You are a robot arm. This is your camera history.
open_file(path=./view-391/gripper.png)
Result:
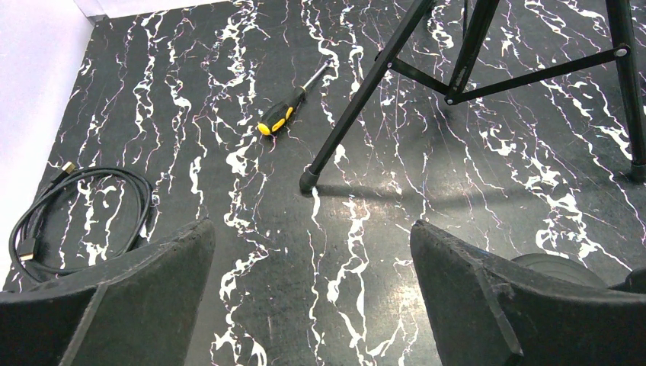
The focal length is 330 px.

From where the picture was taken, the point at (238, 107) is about 0.450m away.
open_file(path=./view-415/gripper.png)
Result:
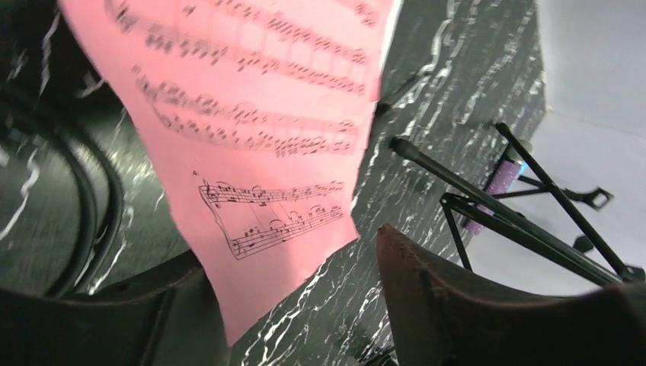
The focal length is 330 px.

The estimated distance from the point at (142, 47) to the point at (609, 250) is 0.540m.
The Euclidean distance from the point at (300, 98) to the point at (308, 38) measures 0.038m.
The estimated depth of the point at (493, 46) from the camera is 0.434m.
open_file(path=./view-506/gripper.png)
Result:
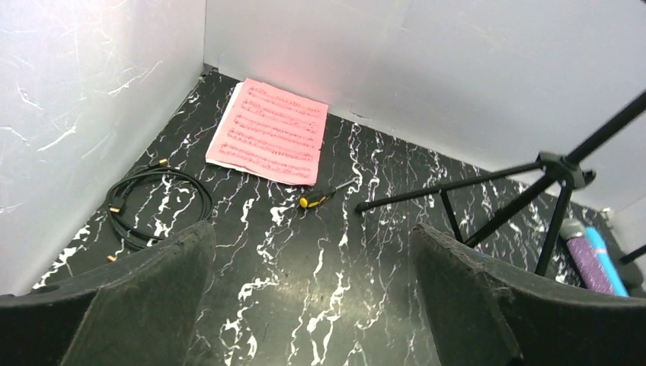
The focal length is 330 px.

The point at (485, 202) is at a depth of 0.779m.
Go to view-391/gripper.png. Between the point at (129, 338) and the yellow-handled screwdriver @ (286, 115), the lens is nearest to the point at (129, 338).
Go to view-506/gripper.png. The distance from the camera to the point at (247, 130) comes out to 0.688m.
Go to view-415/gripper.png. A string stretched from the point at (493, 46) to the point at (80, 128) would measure 0.474m.
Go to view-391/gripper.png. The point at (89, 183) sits 0.408m from the camera.
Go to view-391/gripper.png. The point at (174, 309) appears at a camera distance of 0.108m.
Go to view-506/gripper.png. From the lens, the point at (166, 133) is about 0.619m away.
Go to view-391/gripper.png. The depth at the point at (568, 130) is 0.386m.
